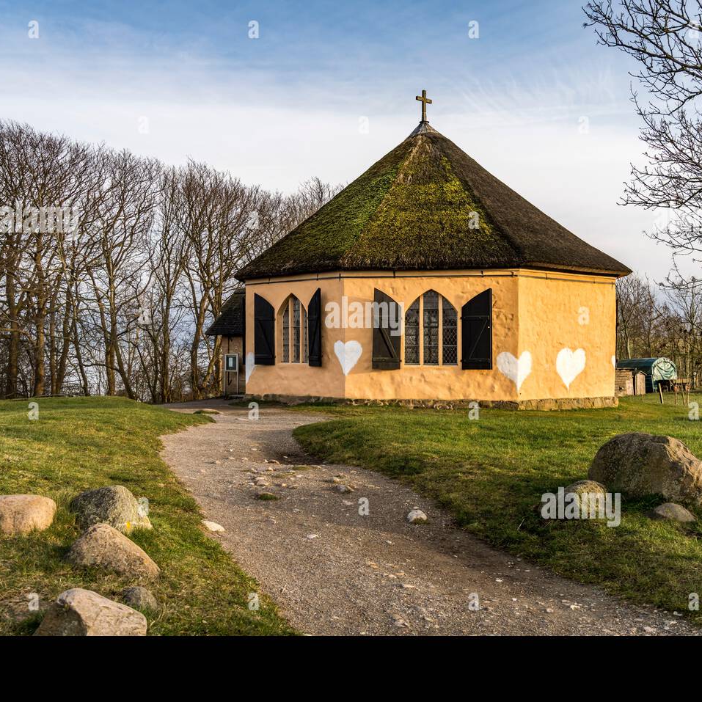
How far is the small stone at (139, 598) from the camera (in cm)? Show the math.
Opposite edges: (122, 597), (156, 599)
True size ≈ 27.5 cm
Apparent size = sqrt((156 - 122)^2 + (599 - 597)^2) = 34 px
Focal length ≈ 730 px
Distance = focal length * true size / apparent size = 730 * 27.5 / 34 = 590.4 cm
